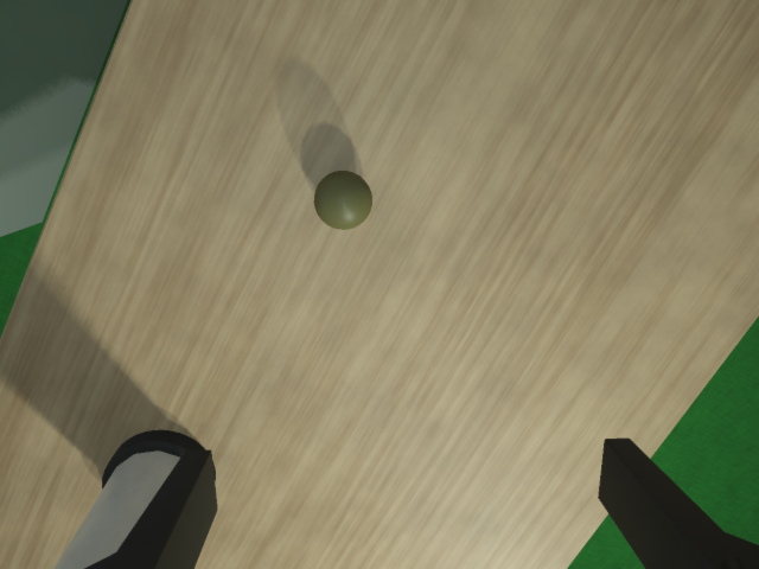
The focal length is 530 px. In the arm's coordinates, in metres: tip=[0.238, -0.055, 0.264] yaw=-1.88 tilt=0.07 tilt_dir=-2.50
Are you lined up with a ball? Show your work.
Ball: pixel (343, 199)
Where the gripper would land: (354, 230)
Offset right in the image ≈ -0.008 m
Offset up in the image ≈ 0.030 m
Image right, in the arm's axes = (cos(yaw), sin(yaw)) = (cos(-1.88), sin(-1.88)) = (-0.304, -0.953)
Image up, in the arm's axes = (-sin(yaw), cos(yaw)) = (0.953, -0.304)
Move = offset right · image right + offset up · image up = -0.008 · (-0.304, -0.953) + 0.030 · (0.953, -0.304) = (0.031, -0.001) m
Target = tip + move = (0.238, -0.055) + (0.031, -0.001) = (0.269, -0.056) m
Distance to move = √(0.031² + (-0.001)²) = 0.031 m
Lined up (within 0.02 m)? 0.031 ≥ 0.02, so no
